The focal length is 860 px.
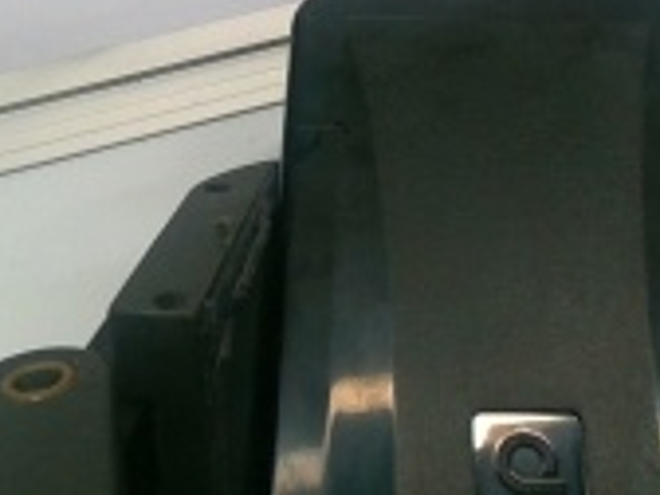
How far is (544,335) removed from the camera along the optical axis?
0.237ft

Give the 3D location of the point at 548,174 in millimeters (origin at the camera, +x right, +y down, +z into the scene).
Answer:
(21, -7, 78)

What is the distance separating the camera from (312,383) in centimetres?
7.3

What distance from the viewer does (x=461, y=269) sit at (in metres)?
0.075

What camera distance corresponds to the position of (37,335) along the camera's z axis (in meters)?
0.118

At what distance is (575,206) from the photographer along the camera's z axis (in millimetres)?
77

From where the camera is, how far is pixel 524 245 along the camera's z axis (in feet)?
0.248

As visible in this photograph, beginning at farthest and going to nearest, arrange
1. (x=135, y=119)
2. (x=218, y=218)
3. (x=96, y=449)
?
(x=135, y=119) → (x=218, y=218) → (x=96, y=449)

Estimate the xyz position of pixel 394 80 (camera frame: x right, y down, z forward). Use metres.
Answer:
(0.007, -0.017, 0.084)

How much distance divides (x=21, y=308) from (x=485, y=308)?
71 mm

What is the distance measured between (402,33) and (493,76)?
0.010m

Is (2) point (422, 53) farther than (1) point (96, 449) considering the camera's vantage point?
Yes

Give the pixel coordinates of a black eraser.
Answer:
[500, 335]

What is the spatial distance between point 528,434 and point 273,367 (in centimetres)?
2.3

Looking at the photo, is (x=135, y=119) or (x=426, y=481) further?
(x=135, y=119)

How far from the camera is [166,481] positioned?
68 mm

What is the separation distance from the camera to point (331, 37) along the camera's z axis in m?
0.087
